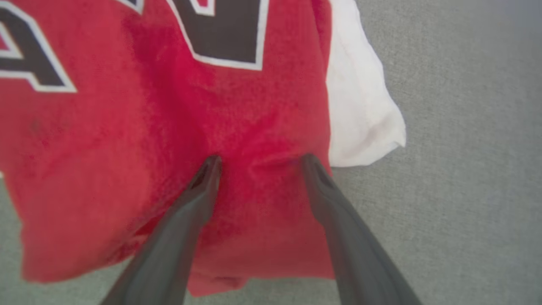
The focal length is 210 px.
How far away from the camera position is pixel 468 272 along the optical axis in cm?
13.5

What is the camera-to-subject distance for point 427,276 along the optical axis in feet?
0.431

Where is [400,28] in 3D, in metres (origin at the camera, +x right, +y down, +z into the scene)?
(0.106, -0.095, 0.163)

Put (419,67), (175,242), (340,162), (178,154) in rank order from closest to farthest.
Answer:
(175,242), (178,154), (340,162), (419,67)

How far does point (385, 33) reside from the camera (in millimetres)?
160

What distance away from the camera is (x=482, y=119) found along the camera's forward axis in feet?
0.508

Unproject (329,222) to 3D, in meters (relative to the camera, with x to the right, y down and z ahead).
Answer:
(0.022, 0.027, 0.074)

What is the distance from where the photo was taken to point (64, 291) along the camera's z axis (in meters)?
0.121

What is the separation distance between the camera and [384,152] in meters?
0.136

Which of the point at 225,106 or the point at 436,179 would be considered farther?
the point at 436,179

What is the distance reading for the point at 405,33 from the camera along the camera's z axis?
0.162 metres

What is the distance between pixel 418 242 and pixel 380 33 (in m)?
0.155

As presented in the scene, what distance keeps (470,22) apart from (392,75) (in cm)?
10.4

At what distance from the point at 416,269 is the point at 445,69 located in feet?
0.498

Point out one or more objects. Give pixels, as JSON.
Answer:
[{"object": "red garment", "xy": [106, 140]}]

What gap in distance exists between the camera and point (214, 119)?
0.106m

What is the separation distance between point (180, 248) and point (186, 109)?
0.224 ft

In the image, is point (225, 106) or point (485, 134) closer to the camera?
point (225, 106)
